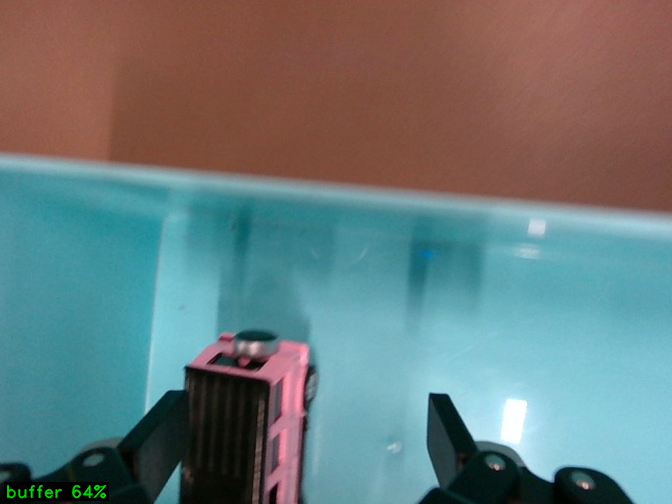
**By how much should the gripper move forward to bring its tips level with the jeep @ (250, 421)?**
1.3 cm

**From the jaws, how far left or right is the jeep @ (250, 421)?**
left: 2.8 cm

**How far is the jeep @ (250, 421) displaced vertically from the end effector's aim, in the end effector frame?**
down: 1.6 cm

